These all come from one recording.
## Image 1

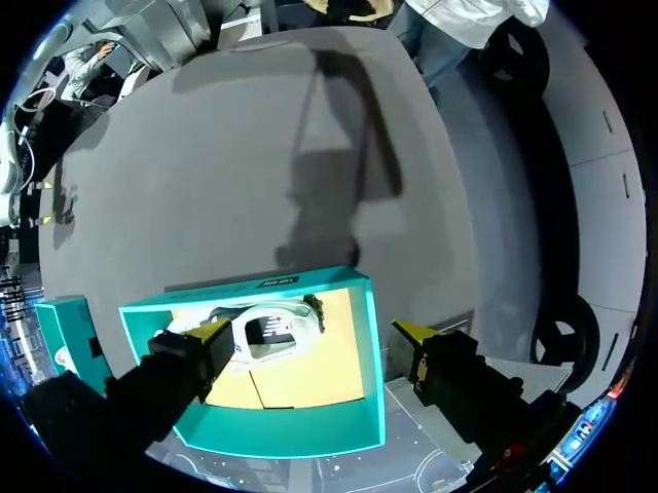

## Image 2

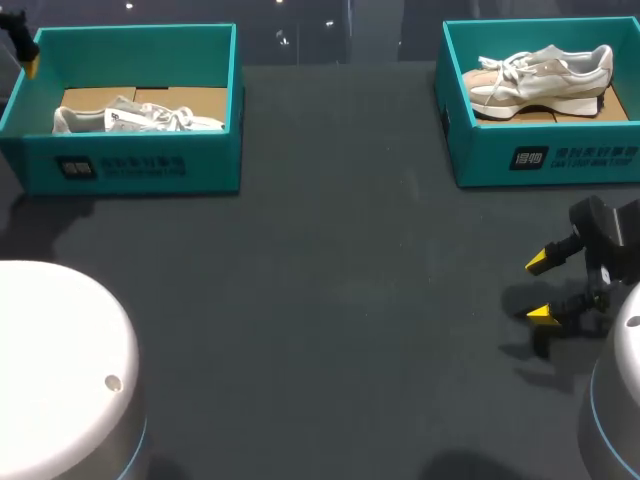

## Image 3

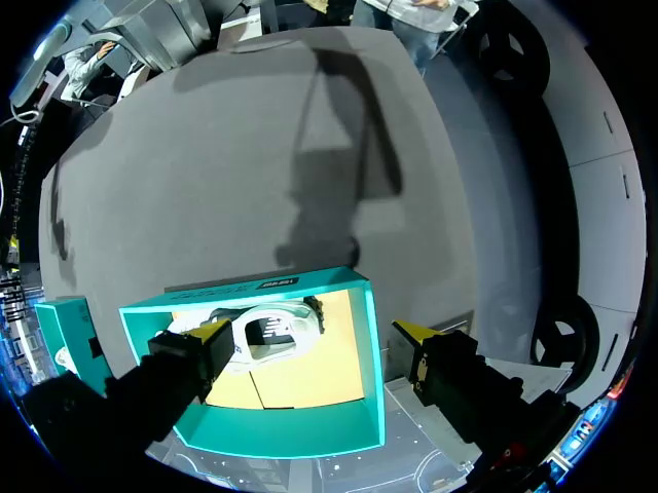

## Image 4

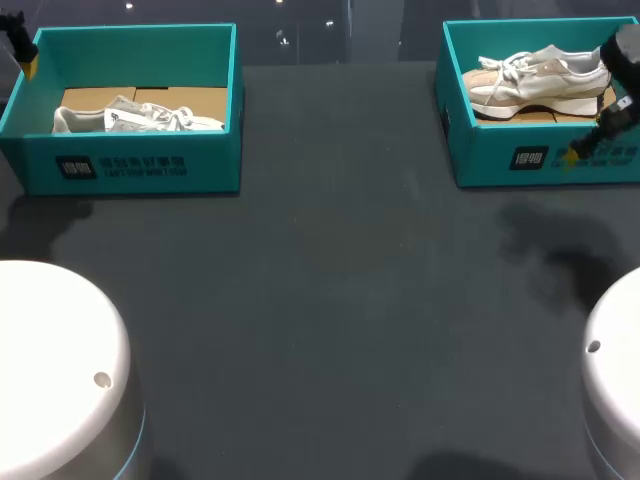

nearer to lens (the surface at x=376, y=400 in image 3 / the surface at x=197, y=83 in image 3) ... the surface at x=376, y=400 in image 3
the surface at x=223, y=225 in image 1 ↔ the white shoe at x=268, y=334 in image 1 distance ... 203 mm
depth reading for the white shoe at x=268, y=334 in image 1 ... 309 mm
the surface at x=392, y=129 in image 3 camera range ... 370 mm
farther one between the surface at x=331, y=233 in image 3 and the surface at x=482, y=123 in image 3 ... the surface at x=482, y=123 in image 3
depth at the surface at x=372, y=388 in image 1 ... 264 mm
